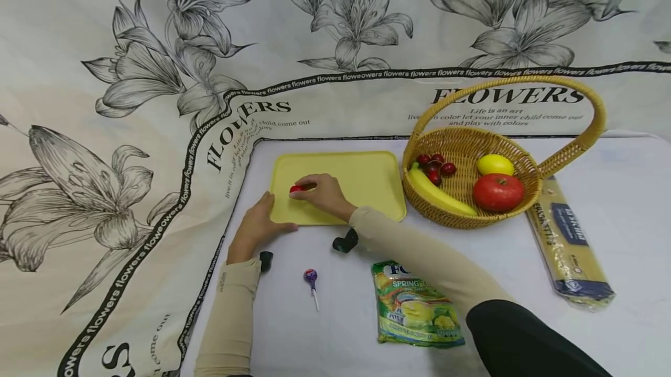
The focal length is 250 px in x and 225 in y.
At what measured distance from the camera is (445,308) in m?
0.41

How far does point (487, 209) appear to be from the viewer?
0.49 metres

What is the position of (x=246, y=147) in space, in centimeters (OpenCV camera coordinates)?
(-19.8, -11.4, 63.6)

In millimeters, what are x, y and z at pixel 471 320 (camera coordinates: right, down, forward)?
(171, 172, 296)

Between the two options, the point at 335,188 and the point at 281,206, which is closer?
the point at 335,188

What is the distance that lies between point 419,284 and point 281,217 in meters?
0.31

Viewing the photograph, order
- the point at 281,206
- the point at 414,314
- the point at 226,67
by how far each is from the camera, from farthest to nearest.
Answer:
the point at 281,206 → the point at 226,67 → the point at 414,314

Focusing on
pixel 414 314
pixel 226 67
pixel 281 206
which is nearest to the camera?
pixel 414 314

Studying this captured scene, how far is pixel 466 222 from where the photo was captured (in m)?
0.47

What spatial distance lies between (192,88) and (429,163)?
0.49m

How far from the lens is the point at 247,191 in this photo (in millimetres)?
614

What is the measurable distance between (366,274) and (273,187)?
0.30 meters

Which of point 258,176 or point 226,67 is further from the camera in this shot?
point 258,176

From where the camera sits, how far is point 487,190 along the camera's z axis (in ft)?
1.58

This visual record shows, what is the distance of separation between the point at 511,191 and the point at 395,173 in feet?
0.74

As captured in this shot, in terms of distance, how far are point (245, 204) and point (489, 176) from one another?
0.52 m

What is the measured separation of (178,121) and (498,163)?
621 millimetres

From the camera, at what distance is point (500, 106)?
0.57m

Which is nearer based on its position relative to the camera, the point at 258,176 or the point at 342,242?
the point at 342,242

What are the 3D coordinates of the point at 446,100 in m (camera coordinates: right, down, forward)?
(0.178, -0.144, 0.373)

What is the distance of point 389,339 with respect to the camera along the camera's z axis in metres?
0.40

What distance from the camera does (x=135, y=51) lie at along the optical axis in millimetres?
305

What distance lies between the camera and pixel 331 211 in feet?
1.52
